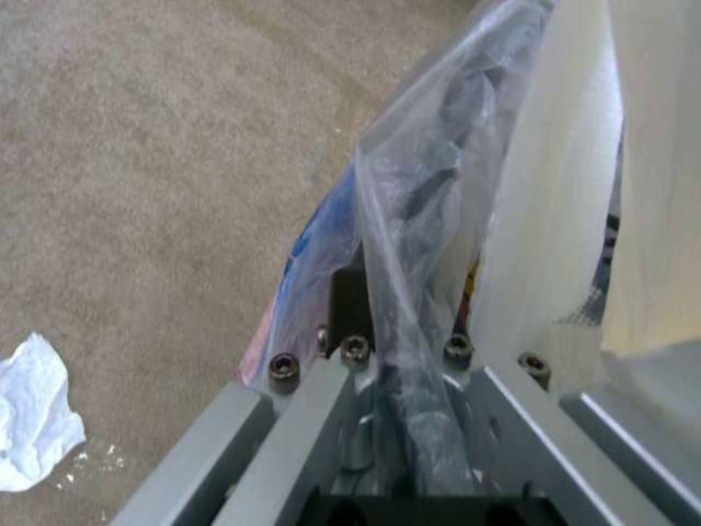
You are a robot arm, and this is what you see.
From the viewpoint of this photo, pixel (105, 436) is 390 mm away.
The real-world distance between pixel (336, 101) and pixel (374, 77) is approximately 132 mm.
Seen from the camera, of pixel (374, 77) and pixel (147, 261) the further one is pixel (374, 77).
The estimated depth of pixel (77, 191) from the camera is 466 mm.
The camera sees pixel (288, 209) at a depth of 577 mm.
